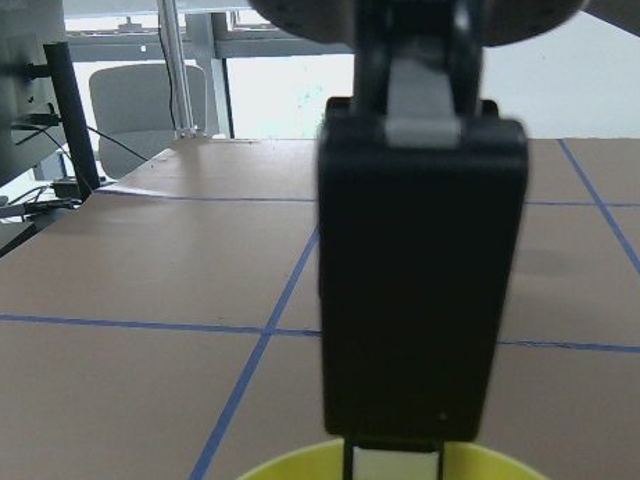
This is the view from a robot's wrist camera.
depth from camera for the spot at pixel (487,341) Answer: Roughly 11.1 cm.
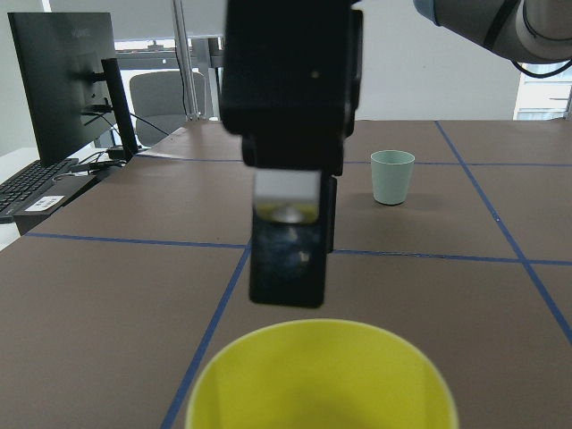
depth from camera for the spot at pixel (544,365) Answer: Roughly 41.7 cm.
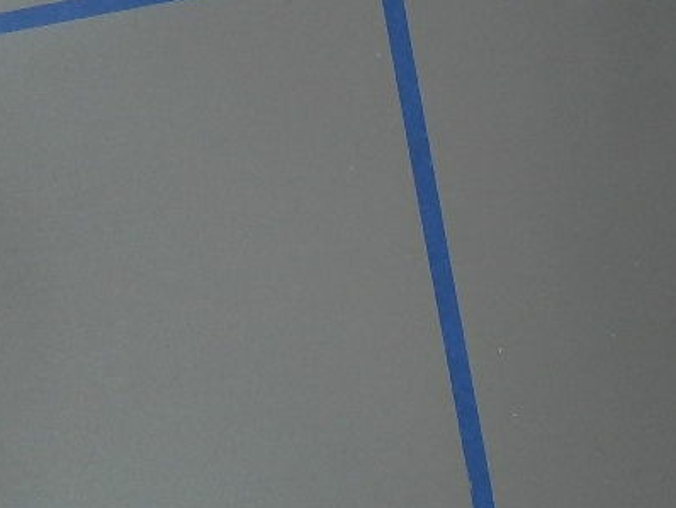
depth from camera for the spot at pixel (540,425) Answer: Roughly 37.4 cm.
